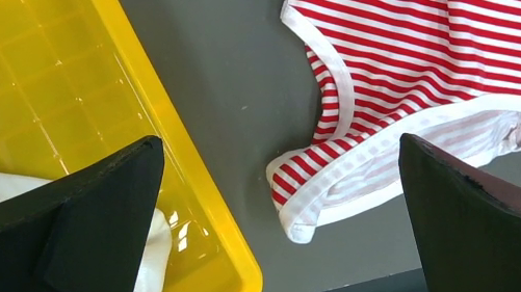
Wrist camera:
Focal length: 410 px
the yellow plastic tray at column 48, row 78 side relative to gripper (left/right): left
the yellow plastic tray at column 48, row 78 approach depth from the jaw tips (centimeters): 9
the striped fabric at column 443, row 5 distance from fingertips (centimeters): 18
